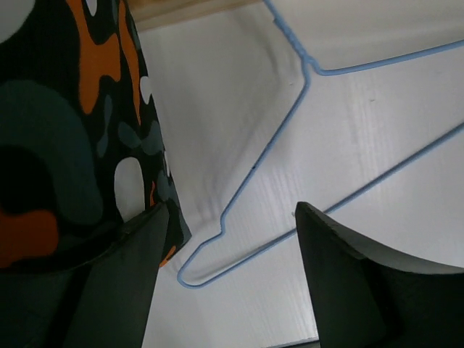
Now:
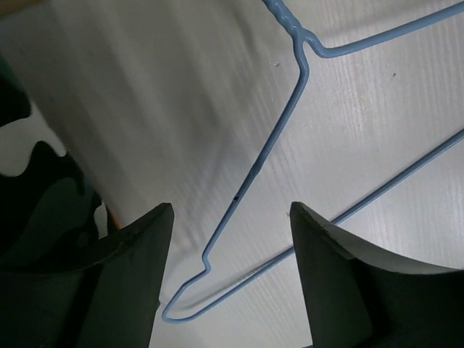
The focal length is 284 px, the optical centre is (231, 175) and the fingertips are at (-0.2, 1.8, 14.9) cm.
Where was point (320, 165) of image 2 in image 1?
[317, 162]
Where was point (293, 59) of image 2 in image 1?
[300, 74]
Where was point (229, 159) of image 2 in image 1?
[251, 147]
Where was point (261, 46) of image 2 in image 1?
[282, 71]
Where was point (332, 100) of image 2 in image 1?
[326, 112]
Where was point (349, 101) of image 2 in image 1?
[339, 115]
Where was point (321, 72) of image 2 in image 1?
[319, 90]
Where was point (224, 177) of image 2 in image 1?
[244, 161]
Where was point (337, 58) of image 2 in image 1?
[331, 77]
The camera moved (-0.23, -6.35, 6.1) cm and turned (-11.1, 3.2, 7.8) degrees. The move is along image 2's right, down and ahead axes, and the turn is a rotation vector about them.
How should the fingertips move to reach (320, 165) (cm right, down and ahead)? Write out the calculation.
Same point in image 1: (317, 162)
Lens distortion: small
Corrected for the turn = (317, 162) rotated by (11.1, -3.2, -7.8) degrees = (296, 96)
Disparity in y = 96 - 165 = -69 px
Pixels from centre = 96 - 175 = -79 px
Depth = (focal length × move down - pixels from centre × move ahead) / disparity = (284 × (-6.35) - (-79) × 6.1) / (-69) = (-1803.4 - (-481.9)) / (-69) = -1321.5 / (-69) = 19.2 cm
Right of the camera = (x - centre x) × depth / focal length = (320 - 231) × 19.2 / 284 = 6.0 cm
Down from the camera = (y - centre y) × depth / focal length = (165 - 175) × 19.2 / 284 = -0.7 cm
From the fingertips = (right, down, depth) - fingertips = (6.0, -0.7, 19.2) - (-0.2, 1.8, 14.9) = (6.2, -2.5, 4.3) cm
Is that point where the fingertips would close? no
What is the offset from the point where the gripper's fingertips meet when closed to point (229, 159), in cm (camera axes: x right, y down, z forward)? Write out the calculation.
Same point in image 1: (251, 147)
Lens distortion: small
Corrected for the turn = (251, 147) rotated by (11.1, -3.2, -7.8) degrees = (228, 88)
Disparity in y = 88 - 159 = -71 px
Pixels from centre = 88 - 175 = -87 px
Depth = (focal length × move down - pixels from centre × move ahead) / disparity = (284 × (-6.35) - (-87) × 6.1) / (-71) = (-1803.4 - (-530.7)) / (-71) = -1272.7 / (-71) = 17.9 cm
Right of the camera = (x - centre x) × depth / focal length = (229 - 231) × 17.9 / 284 = -0.1 cm
Down from the camera = (y - centre y) × depth / focal length = (159 - 175) × 17.9 / 284 = -1.0 cm
From the fingertips = (right, down, depth) - fingertips = (-0.1, -1.0, 17.9) - (-0.2, 1.8, 14.9) = (0.1, -2.8, 3.0) cm
Is that point where the fingertips would close? no
